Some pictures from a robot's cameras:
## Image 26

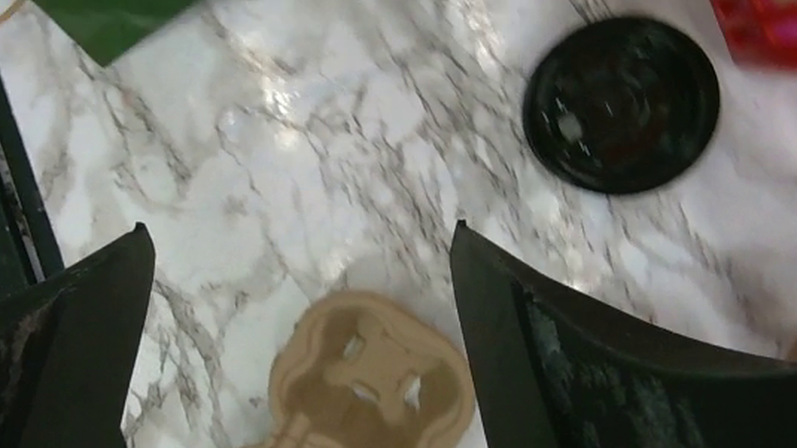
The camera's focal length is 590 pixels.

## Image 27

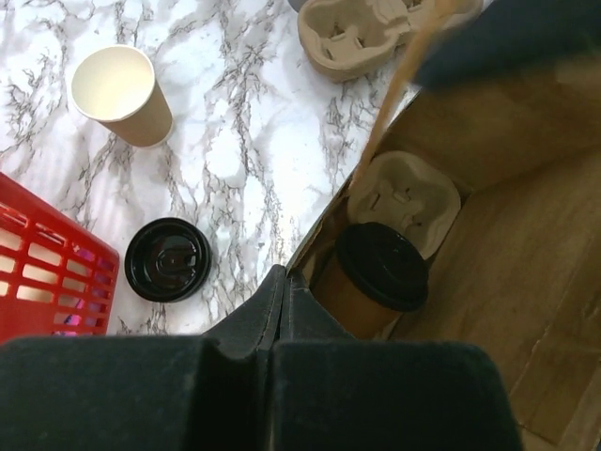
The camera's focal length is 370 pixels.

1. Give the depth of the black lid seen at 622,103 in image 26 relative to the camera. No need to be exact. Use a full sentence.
Judging by eye, the black lid seen at 622,103 in image 26 is 300 mm from the camera.
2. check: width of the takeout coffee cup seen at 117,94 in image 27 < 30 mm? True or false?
false
